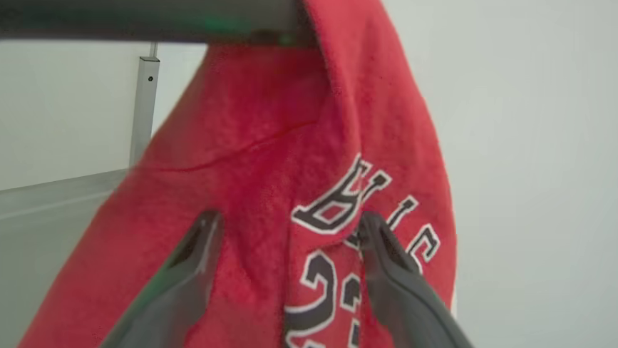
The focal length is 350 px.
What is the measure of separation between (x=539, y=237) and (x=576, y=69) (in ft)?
0.797

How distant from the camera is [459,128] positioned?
58.4 cm

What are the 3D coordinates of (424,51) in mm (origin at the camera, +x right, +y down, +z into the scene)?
(192, -204, 602)

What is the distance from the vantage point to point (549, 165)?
512mm

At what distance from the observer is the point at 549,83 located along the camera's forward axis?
49.9 centimetres

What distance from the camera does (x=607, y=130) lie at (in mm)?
464

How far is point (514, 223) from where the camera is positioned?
1.810ft

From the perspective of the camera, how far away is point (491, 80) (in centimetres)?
54.5

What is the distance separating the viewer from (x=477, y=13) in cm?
54.3

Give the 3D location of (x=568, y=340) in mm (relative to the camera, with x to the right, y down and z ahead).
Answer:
(405, 259, 523)

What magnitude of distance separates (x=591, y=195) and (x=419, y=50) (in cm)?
33.7

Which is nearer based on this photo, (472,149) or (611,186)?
(611,186)

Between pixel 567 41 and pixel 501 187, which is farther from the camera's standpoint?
pixel 501 187

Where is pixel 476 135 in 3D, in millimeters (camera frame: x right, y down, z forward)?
(268, -61, 570)

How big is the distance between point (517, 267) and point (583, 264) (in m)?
0.088

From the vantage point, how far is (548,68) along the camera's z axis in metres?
0.498

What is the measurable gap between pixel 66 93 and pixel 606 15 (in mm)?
718

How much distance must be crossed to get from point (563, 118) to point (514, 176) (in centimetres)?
10.3

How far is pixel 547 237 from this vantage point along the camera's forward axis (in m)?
0.525

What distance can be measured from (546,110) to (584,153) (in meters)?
0.078
